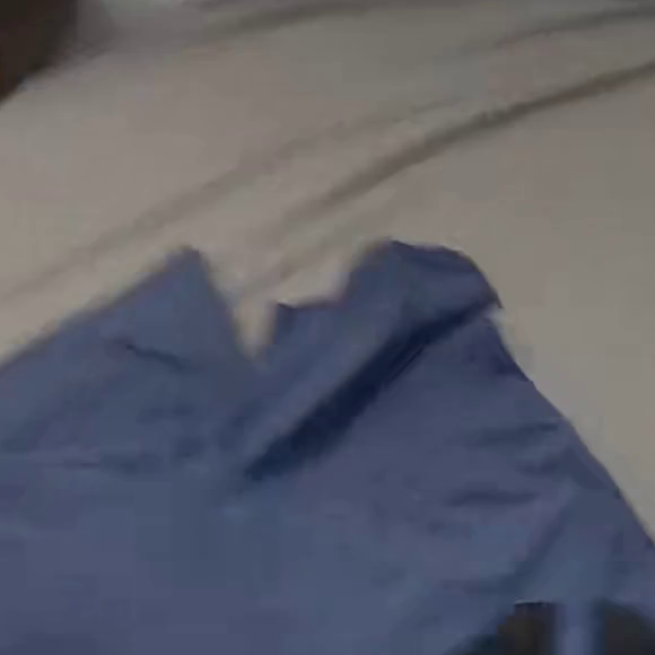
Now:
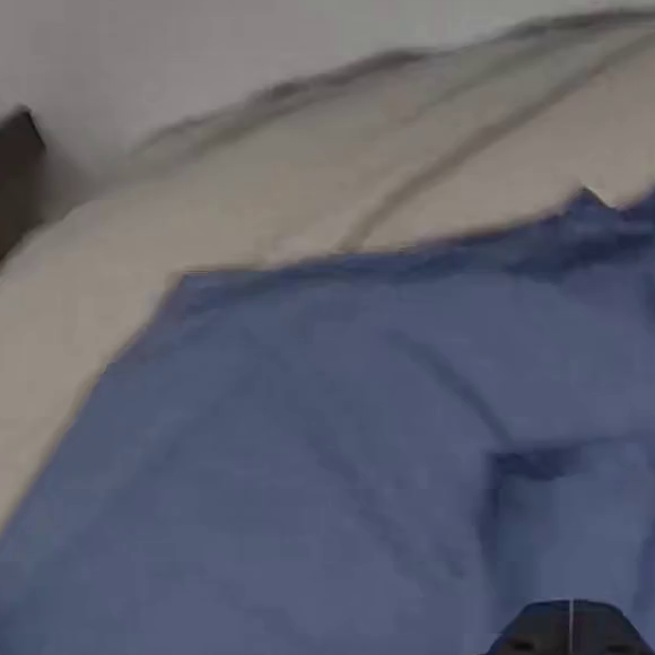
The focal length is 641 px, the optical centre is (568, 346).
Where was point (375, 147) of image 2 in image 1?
[402, 82]
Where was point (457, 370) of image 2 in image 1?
[397, 455]
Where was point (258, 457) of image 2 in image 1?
[118, 494]
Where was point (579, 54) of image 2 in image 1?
out of view
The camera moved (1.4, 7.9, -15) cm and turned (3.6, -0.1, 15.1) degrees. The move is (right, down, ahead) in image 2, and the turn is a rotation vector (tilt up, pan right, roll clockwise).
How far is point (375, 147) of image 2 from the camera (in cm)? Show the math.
Match in image 1: (402, 82)
Lens distortion: too large to triangulate
Depth ≈ 86.0 cm
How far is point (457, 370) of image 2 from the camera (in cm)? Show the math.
Match in image 1: (397, 455)
Lens distortion: small
With the camera's turn undone = (397, 455) rotated by (-3.6, 0.1, -15.1) degrees = (436, 538)
Disparity in y = 538 - 370 = 168 px
Pixels from centre = 538 - 346 = 192 px
Depth = (focal length · move down - pixels from centre · move ahead) / disparity = (641 · 7.9 - 192 · (-15)) / 168 = (5063.9 - (-2880)) / 168 = 7943.9 / 168 = 47.3 cm
